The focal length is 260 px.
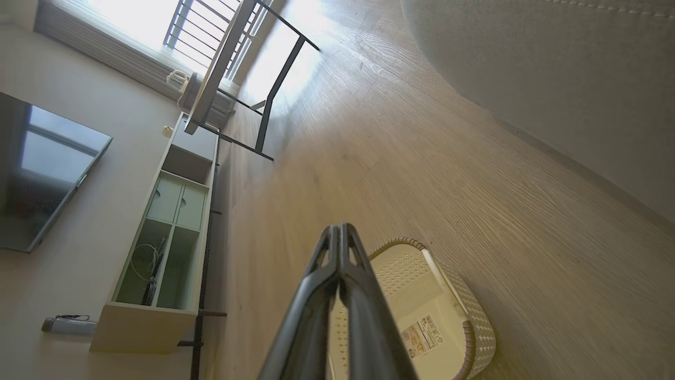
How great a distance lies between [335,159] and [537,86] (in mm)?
762

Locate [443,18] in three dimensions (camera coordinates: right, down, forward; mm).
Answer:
(124, -199, 300)

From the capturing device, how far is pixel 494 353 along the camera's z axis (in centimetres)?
40.4

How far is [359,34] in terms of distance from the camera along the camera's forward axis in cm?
117.4

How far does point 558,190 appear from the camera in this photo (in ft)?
1.36

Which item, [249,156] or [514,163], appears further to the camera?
[249,156]

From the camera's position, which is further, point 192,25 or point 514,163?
point 192,25

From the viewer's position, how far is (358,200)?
0.80m

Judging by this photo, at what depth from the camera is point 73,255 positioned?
4.334 feet

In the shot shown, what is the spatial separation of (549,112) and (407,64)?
64.8cm

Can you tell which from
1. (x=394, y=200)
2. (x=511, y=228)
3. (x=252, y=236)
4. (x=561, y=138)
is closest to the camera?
(x=561, y=138)

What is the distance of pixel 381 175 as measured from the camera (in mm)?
759

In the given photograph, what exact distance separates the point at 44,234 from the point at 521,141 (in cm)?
205.1

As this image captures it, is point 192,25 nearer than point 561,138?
No

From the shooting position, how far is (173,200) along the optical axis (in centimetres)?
160.0

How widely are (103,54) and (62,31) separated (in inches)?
14.79

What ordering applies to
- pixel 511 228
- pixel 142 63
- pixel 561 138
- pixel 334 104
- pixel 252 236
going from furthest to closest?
pixel 142 63 > pixel 252 236 > pixel 334 104 > pixel 511 228 > pixel 561 138

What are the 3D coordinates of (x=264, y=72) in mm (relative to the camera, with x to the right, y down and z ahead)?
(-681, -1104, 2464)

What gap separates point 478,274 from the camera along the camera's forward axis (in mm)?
466

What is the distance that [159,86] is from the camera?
2919 mm

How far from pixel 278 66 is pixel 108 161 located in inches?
58.16

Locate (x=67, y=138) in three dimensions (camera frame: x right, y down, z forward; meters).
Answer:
(-1.860, -0.352, 1.720)

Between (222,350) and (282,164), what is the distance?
94.6 cm
